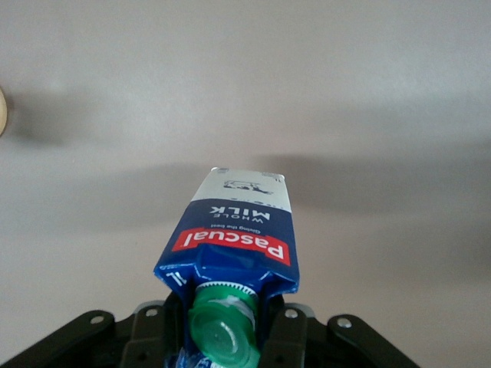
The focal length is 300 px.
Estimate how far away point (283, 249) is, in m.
0.141
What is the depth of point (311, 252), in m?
0.482
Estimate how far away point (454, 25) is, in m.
0.394
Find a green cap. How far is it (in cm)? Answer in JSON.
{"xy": [222, 313], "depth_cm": 11.7}
